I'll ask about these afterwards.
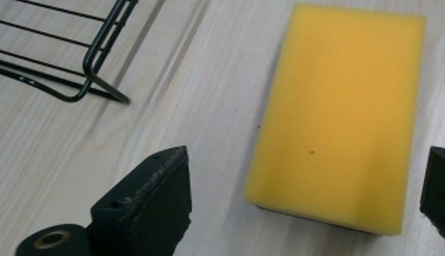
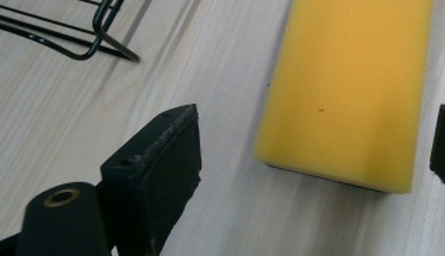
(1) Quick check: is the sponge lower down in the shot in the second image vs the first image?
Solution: No
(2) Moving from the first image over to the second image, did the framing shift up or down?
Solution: Down
